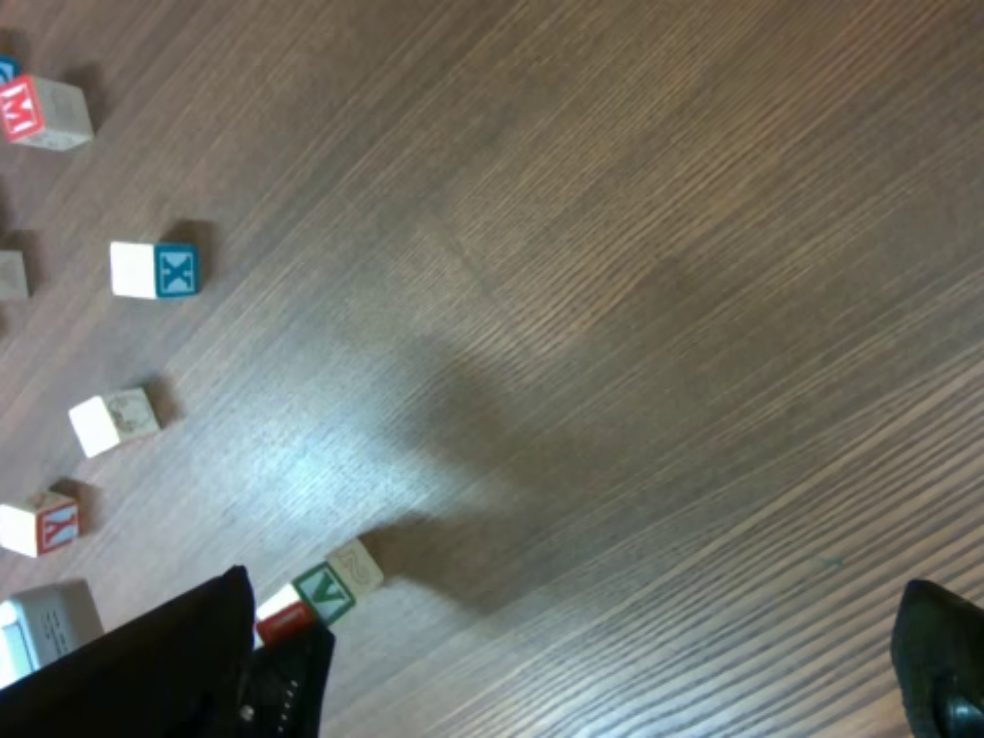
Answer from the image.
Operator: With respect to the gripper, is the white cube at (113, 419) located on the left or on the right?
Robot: Left
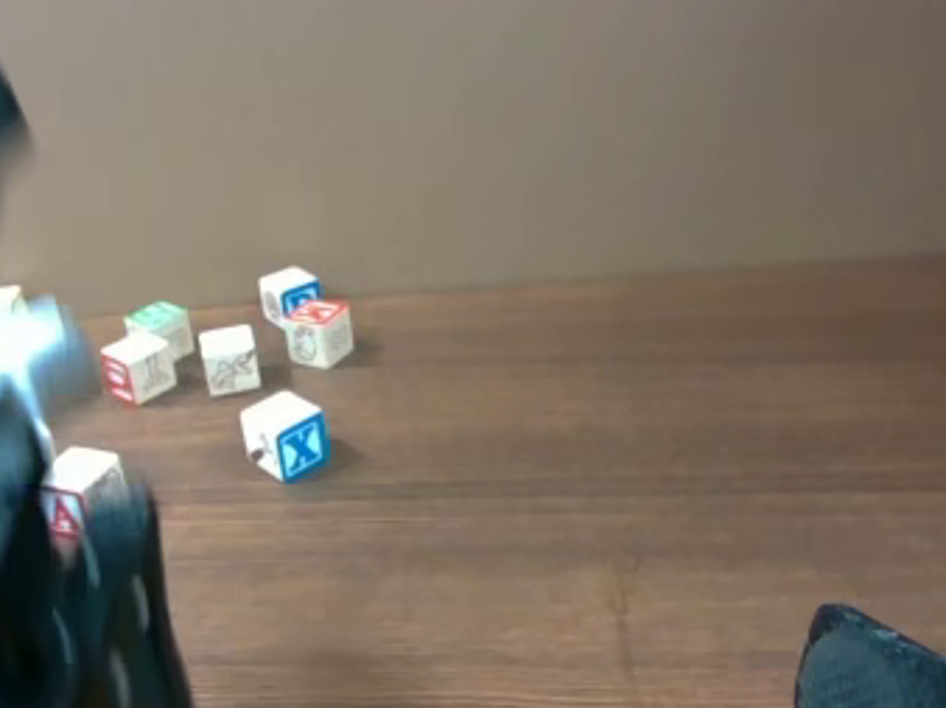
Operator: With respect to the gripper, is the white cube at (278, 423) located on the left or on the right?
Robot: Left
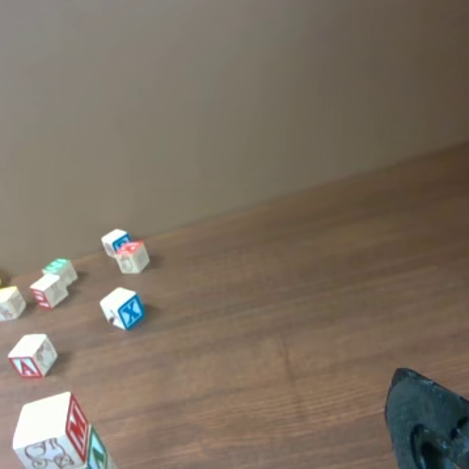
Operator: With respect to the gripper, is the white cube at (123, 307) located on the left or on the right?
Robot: Left
